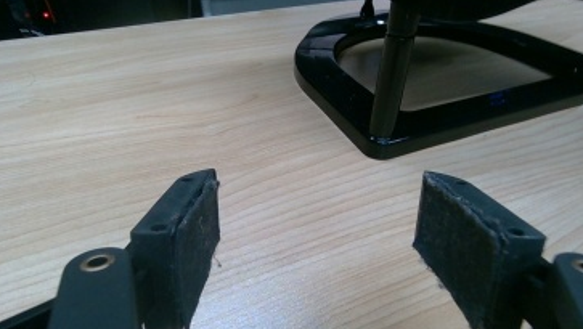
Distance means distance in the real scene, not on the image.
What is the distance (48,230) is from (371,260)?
0.556 ft

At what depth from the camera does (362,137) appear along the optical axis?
23.4 centimetres

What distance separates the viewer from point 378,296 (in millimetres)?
154

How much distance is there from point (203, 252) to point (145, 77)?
0.934 ft

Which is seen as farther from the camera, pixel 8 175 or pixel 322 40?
pixel 322 40

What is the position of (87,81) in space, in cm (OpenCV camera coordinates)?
(-18.8, -7.7, 31.9)

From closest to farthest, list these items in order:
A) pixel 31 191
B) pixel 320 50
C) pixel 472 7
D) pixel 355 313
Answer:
pixel 355 313
pixel 472 7
pixel 31 191
pixel 320 50

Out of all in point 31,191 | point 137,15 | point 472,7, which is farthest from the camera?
point 137,15

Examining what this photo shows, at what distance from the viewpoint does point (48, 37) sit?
1.330 feet

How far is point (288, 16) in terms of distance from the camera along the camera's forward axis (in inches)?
18.65

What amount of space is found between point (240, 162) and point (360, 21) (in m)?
0.263

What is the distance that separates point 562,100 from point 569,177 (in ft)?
0.298

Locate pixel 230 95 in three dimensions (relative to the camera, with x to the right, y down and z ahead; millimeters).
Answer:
(-52, -59, 299)

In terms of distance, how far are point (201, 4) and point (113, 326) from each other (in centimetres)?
176.2

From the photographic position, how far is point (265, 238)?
0.589 feet

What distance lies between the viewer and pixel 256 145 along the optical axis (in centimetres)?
24.3

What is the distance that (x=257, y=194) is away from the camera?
20.4 centimetres

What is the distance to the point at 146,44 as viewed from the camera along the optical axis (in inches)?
15.47

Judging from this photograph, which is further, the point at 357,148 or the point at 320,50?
the point at 320,50

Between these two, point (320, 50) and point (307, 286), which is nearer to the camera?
point (307, 286)

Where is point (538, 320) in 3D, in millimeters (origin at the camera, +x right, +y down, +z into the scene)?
(46, 29, 65)

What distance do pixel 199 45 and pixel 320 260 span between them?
1.004 feet

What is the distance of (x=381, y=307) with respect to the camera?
150 mm
